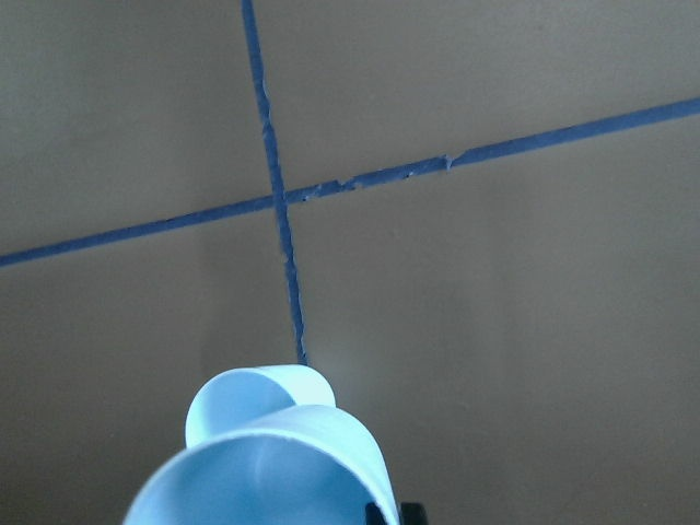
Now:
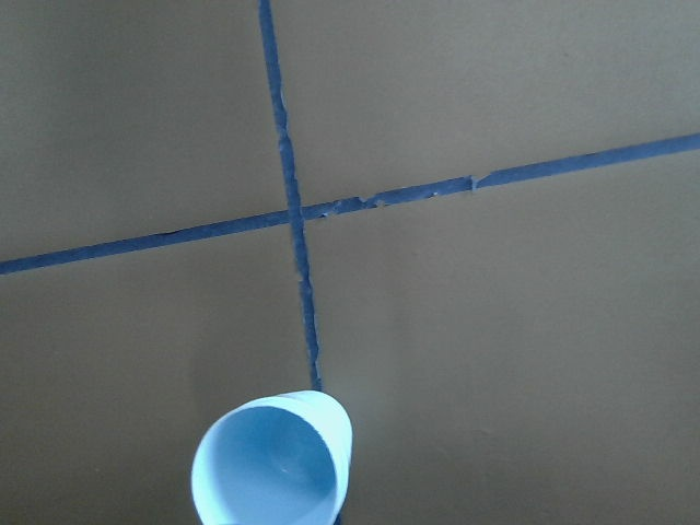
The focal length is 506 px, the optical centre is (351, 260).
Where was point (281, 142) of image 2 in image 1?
[265, 130]
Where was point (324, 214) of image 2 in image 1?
[305, 198]
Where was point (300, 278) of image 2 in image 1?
[285, 259]
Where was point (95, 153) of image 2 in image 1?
[101, 148]
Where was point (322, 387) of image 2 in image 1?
[307, 362]
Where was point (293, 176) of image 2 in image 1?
[277, 162]
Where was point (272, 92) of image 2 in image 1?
[256, 82]
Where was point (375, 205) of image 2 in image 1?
[354, 187]
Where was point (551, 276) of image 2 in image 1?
[526, 252]
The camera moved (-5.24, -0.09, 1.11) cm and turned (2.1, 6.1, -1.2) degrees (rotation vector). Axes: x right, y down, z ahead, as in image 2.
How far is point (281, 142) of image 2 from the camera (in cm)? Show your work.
Match in image 1: (265, 130)
Lens distortion: small
With the camera's turn undone = (265, 130) rotated by (-2.1, -6.1, 1.2) degrees = (212, 144)
Disparity in x = 212 − 281 = -69 px
Pixels from centre = 212 − 351 = -139 px
Depth = (focal length × move right − pixels from centre × move ahead) ÷ disparity = (506 × (-5.24) − (-139) × 1.11) ÷ (-69) = (-2651.44 − (-154.29)) ÷ (-69) = -2497.15 ÷ (-69) = 36.2 cm
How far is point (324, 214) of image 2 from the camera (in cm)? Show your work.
Match in image 1: (305, 198)
Lens distortion: small
With the camera's turn undone = (305, 198) rotated by (-2.1, -6.1, 1.2) degrees = (251, 214)
Disparity in x = 251 − 324 = -73 px
Pixels from centre = 251 − 351 = -100 px
Depth = (focal length × move right − pixels from centre × move ahead) ÷ disparity = (506 × (-5.24) − (-100) × 1.11) ÷ (-73) = (-2651.44 − (-111)) ÷ (-73) = -2540.44 ÷ (-73) = 34.8 cm
